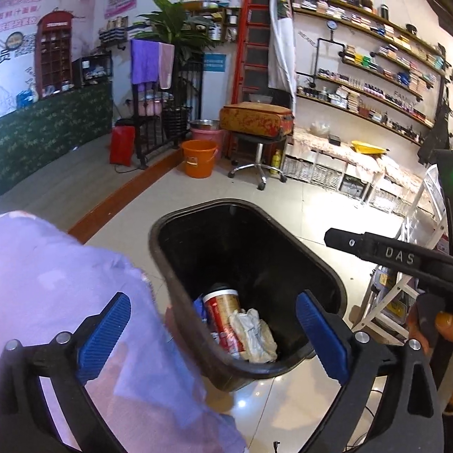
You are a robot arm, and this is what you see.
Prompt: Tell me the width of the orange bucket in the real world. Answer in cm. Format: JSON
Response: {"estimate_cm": 25.2}

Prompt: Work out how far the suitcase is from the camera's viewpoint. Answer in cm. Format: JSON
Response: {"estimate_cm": 128.8}

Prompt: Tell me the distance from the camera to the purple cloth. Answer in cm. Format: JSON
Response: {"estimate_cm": 18.4}

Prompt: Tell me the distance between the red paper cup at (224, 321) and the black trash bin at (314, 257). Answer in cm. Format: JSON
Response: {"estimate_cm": 22.7}

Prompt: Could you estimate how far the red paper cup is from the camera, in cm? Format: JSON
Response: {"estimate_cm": 41.4}

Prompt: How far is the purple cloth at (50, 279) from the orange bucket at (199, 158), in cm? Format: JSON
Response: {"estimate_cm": 152.1}

